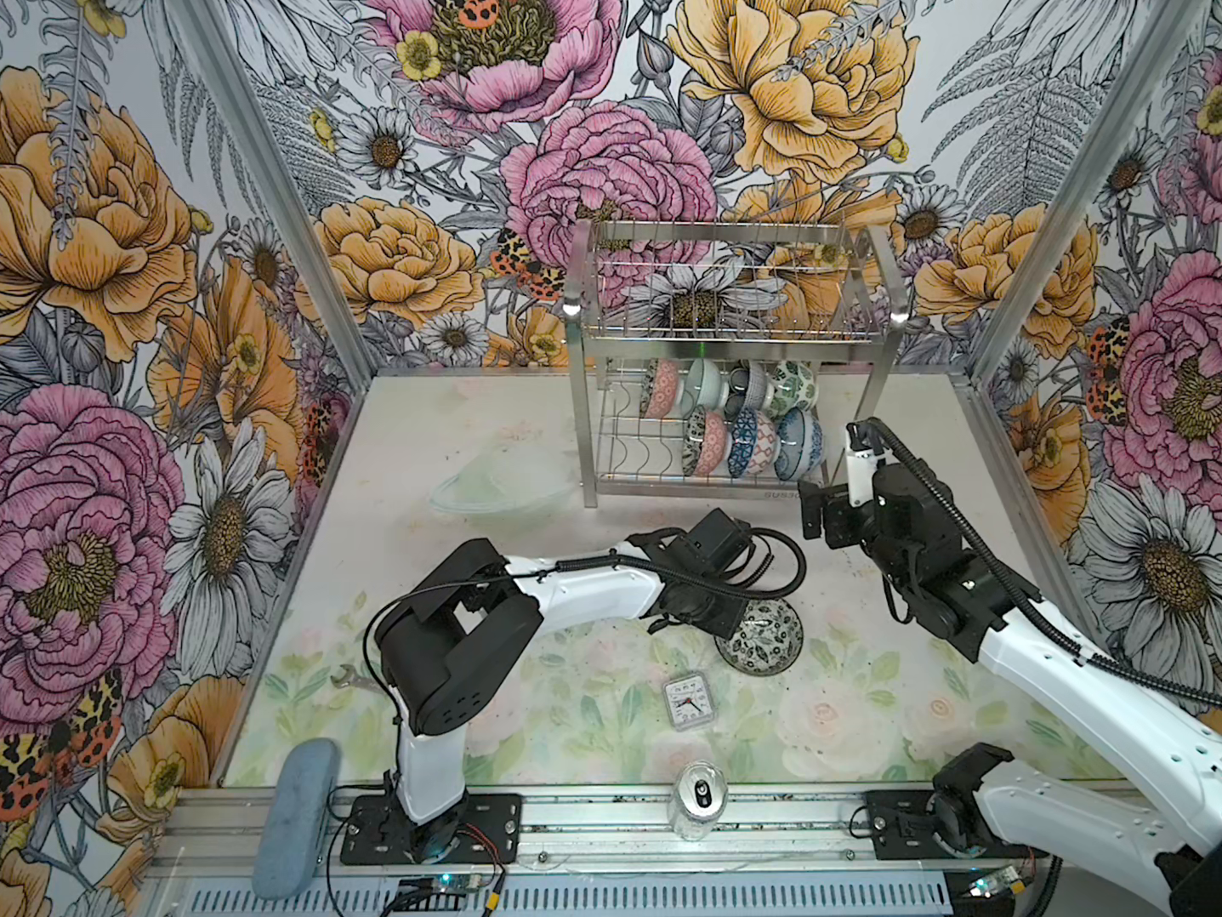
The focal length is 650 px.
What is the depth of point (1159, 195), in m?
0.855
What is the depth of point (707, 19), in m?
0.819
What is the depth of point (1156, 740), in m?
0.445
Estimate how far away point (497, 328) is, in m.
1.189
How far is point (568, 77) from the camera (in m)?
0.869
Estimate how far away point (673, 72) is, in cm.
86.6
